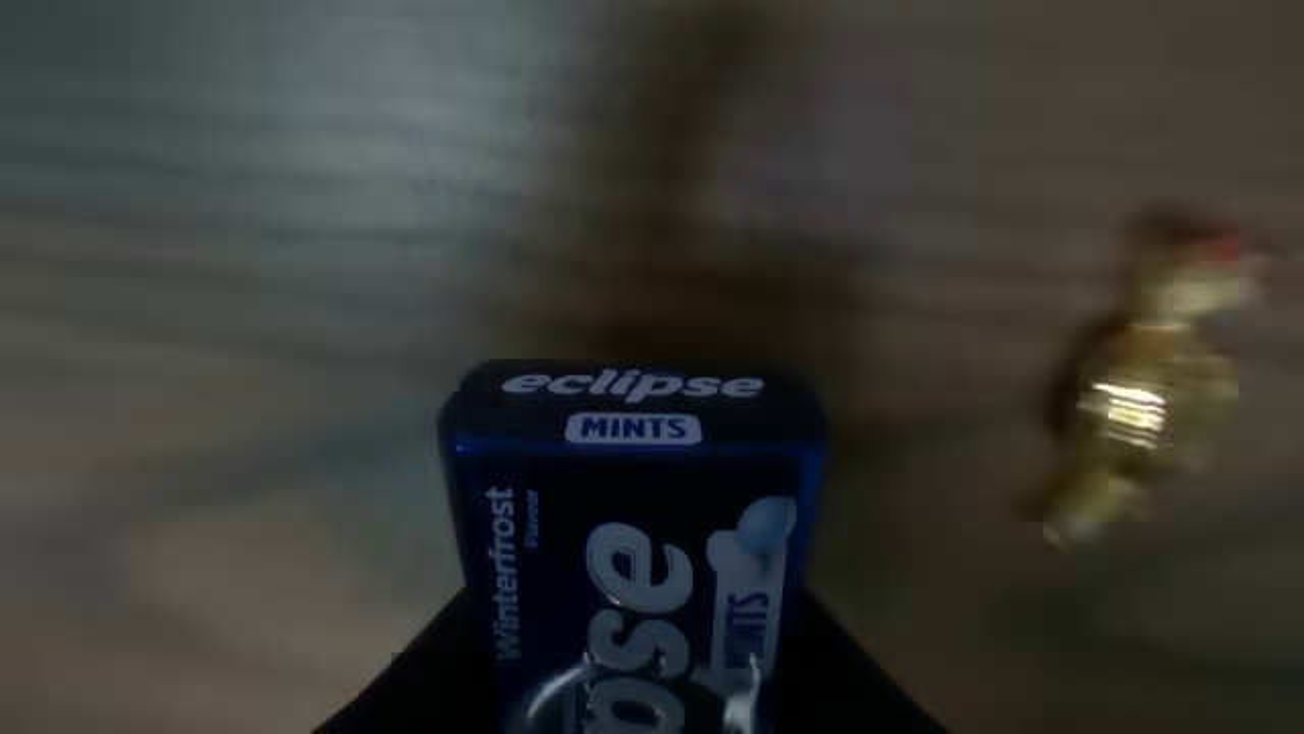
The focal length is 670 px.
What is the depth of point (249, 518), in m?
0.11
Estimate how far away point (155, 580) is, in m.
0.11
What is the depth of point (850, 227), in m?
0.10
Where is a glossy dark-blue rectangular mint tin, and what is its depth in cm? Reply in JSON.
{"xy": [636, 490], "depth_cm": 6.1}
